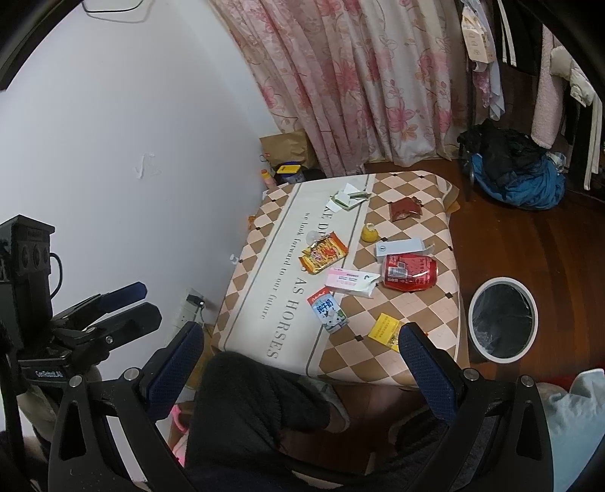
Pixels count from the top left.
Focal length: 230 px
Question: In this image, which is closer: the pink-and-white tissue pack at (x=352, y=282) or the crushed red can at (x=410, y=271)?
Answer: In the depth comparison of the pink-and-white tissue pack at (x=352, y=282) and the crushed red can at (x=410, y=271), the closer one is the crushed red can.

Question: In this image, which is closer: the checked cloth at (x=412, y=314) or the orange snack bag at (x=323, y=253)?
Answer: In the depth comparison of the checked cloth at (x=412, y=314) and the orange snack bag at (x=323, y=253), the closer one is the checked cloth.

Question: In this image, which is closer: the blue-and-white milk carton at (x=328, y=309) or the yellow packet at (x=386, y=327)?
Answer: In the depth comparison of the blue-and-white milk carton at (x=328, y=309) and the yellow packet at (x=386, y=327), the closer one is the yellow packet.

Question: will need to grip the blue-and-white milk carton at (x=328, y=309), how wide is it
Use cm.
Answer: Measured across, the blue-and-white milk carton at (x=328, y=309) comes to 5.4 centimeters.

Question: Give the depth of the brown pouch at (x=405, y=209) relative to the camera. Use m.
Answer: From the lens, the brown pouch at (x=405, y=209) is about 0.555 meters away.

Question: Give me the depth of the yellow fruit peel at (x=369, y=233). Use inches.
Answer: Measured from the camera, the yellow fruit peel at (x=369, y=233) is 21.5 inches away.

